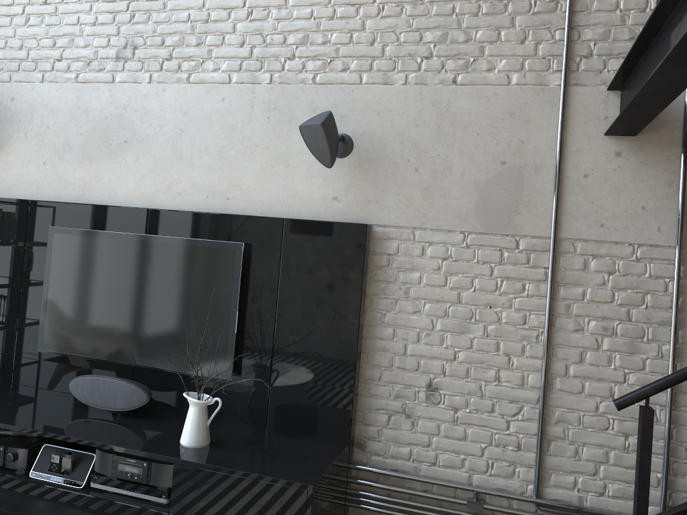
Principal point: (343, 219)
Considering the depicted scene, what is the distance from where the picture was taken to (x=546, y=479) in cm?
298

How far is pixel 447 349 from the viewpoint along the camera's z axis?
10.3 feet

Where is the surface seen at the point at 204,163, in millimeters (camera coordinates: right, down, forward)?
(-836, -332, 3584)

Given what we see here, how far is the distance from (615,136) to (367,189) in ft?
4.26

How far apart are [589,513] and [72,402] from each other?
9.41ft

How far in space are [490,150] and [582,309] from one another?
93 centimetres

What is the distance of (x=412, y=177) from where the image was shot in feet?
10.6

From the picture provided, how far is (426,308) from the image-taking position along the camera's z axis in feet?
10.4

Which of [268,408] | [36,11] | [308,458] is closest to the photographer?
[308,458]

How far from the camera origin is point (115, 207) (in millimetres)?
3631

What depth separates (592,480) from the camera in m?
2.92

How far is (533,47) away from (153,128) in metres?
2.28

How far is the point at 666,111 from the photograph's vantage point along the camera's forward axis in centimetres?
292

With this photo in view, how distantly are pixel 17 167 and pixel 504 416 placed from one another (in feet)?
11.2

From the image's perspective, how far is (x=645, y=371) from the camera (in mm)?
2883

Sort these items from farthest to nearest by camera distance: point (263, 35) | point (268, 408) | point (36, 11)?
point (36, 11) → point (263, 35) → point (268, 408)

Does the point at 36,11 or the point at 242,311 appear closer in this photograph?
the point at 242,311

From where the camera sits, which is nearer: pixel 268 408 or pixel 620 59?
pixel 620 59

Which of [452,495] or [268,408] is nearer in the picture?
[452,495]

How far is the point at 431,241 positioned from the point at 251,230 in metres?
1.01

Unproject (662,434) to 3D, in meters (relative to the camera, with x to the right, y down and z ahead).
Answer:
(1.53, 1.03, 2.84)

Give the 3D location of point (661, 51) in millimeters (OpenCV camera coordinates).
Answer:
(1156, -607, 2156)

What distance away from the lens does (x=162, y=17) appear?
12.2ft
